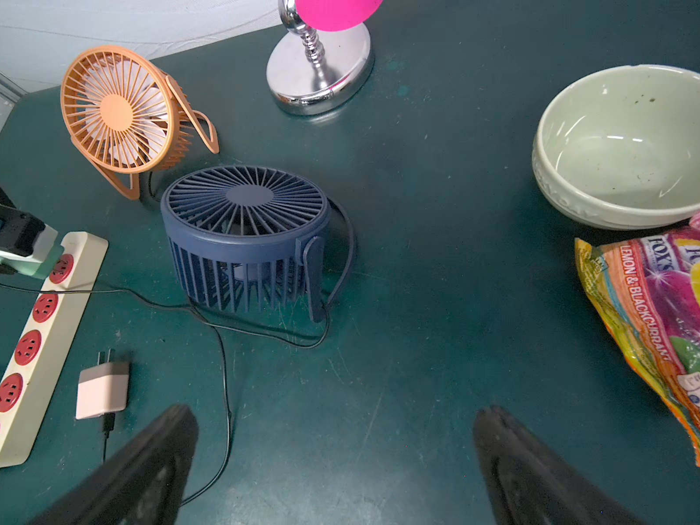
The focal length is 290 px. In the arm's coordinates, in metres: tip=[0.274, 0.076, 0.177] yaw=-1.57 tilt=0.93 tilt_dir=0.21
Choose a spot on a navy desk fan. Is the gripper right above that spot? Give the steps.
Navy desk fan: pixel (245, 237)
Spot straight below the gripper: (387, 412)
Offset right in the picture ≈ -0.073 m
Offset up in the picture ≈ 0.099 m
Picture right, in the arm's axes = (cos(yaw), sin(yaw)) = (cos(-1.57), sin(-1.57)) = (0.001, -1.000)
Picture up, in the arm's axes = (-sin(yaw), cos(yaw)) = (1.000, 0.001)
Move = offset right × picture right + offset up × picture up = -0.073 × (0.001, -1.000) + 0.099 × (1.000, 0.001) = (0.099, 0.073) m
Goal = tip + move = (0.274, 0.076) + (0.099, 0.073) = (0.373, 0.149) m
Distance to move = √(0.099² + 0.073²) = 0.123 m
Lined up (within 0.02 m)? 0.123 ≥ 0.02, so no
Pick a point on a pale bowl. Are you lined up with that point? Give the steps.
Pale bowl: pixel (628, 150)
Spot straight below the gripper: (387, 412)
Offset right in the picture ≈ 0.212 m
Offset up in the picture ≈ 0.182 m
Picture right, in the arm's axes = (cos(yaw), sin(yaw)) = (cos(-1.57), sin(-1.57)) = (0.001, -1.000)
Picture up, in the arm's axes = (-sin(yaw), cos(yaw)) = (1.000, 0.001)
Move = offset right × picture right + offset up × picture up = 0.212 × (0.001, -1.000) + 0.182 × (1.000, 0.001) = (0.182, -0.212) m
Goal = tip + move = (0.274, 0.076) + (0.182, -0.212) = (0.456, -0.136) m
Distance to move = √(0.182² + (-0.212)²) = 0.279 m
Lined up (within 0.02 m)? 0.279 ≥ 0.02, so no
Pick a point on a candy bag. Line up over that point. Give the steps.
Candy bag: pixel (672, 317)
Spot straight below the gripper: (387, 412)
Offset right in the picture ≈ 0.173 m
Offset up in the picture ≈ 0.048 m
Picture right, in the arm's axes = (cos(yaw), sin(yaw)) = (cos(-1.57), sin(-1.57)) = (0.001, -1.000)
Picture up, in the arm's axes = (-sin(yaw), cos(yaw)) = (1.000, 0.001)
Move = offset right × picture right + offset up × picture up = 0.173 × (0.001, -1.000) + 0.048 × (1.000, 0.001) = (0.048, -0.173) m
Goal = tip + move = (0.274, 0.076) + (0.048, -0.173) = (0.322, -0.097) m
Distance to move = √(0.048² + (-0.173)²) = 0.180 m
Already lined up (within 0.02 m)? 0.180 ≥ 0.02, so no
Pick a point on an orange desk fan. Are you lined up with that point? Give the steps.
Orange desk fan: pixel (117, 113)
Spot straight below the gripper: (387, 412)
Offset right in the picture ≈ -0.278 m
Offset up in the picture ≈ 0.289 m
Picture right, in the arm's axes = (cos(yaw), sin(yaw)) = (cos(-1.57), sin(-1.57)) = (0.001, -1.000)
Picture up, in the arm's axes = (-sin(yaw), cos(yaw)) = (1.000, 0.001)
Move = offset right × picture right + offset up × picture up = -0.278 × (0.001, -1.000) + 0.289 × (1.000, 0.001) = (0.289, 0.278) m
Goal = tip + move = (0.274, 0.076) + (0.289, 0.278) = (0.563, 0.354) m
Distance to move = √(0.289² + 0.278²) = 0.401 m
Lined up (within 0.02 m)? 0.401 ≥ 0.02, so no
